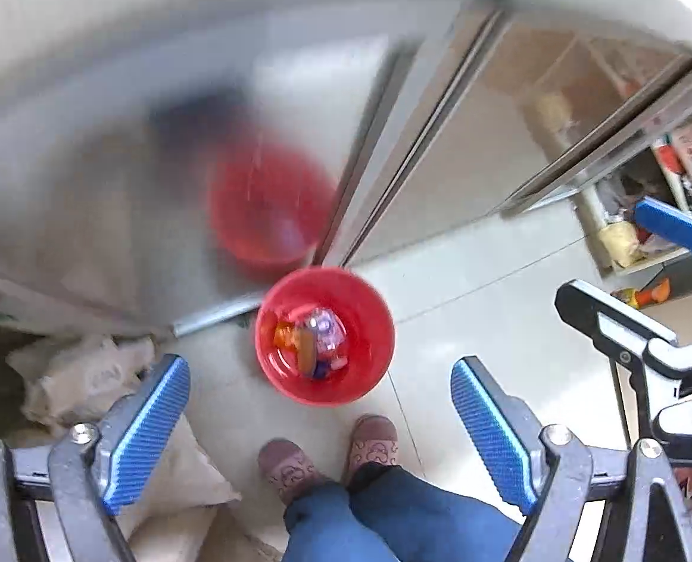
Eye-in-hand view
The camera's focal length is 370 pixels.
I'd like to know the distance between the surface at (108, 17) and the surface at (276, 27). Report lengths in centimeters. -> 5.7
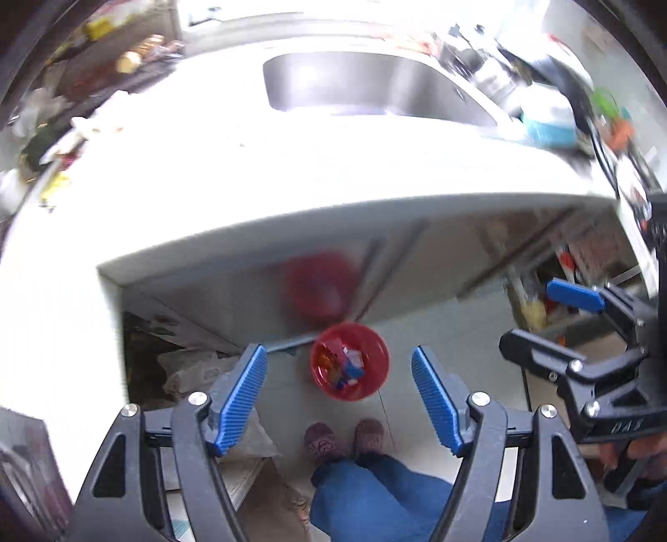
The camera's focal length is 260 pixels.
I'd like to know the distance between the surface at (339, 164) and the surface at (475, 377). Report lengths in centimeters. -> 97.8
